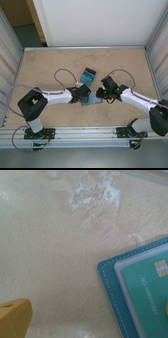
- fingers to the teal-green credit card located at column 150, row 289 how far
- Roughly 3.8 centimetres.
